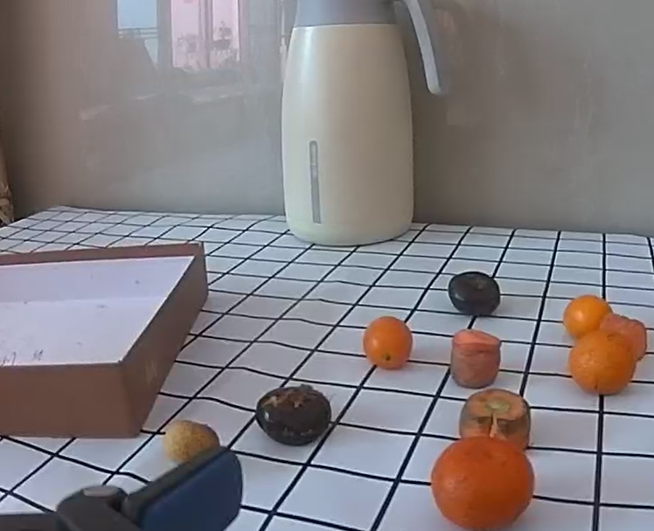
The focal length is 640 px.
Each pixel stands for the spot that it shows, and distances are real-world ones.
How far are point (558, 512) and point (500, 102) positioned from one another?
48.8 cm

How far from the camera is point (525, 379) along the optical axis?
14.72 inches

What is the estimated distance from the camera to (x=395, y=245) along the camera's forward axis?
63.6 centimetres

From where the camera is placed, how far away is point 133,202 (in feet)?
2.862

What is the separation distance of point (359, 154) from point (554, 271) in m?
0.212

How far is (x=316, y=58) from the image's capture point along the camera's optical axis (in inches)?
23.55

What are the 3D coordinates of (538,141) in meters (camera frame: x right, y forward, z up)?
(0.216, 0.647, 0.131)

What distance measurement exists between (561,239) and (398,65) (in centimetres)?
23.7

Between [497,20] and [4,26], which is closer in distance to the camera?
[497,20]

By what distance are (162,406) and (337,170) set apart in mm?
311

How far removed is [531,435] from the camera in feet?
1.050

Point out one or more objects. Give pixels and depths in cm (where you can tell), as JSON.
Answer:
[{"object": "dark fruit", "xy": [294, 412], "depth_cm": 33.0}, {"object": "big orange", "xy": [481, 481], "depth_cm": 24.4}, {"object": "small yellowish fruit", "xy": [189, 439]}, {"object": "empty brown box", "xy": [36, 334], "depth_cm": 48.1}, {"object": "cream thermos jug", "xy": [345, 124], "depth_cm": 60.3}]

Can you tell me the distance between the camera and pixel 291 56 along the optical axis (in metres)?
0.621

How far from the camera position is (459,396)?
0.364m

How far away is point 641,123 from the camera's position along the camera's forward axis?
59.9cm

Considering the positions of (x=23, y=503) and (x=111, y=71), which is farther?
(x=111, y=71)

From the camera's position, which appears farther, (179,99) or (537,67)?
(179,99)

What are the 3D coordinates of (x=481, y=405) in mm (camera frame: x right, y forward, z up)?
(76, 313, -70)
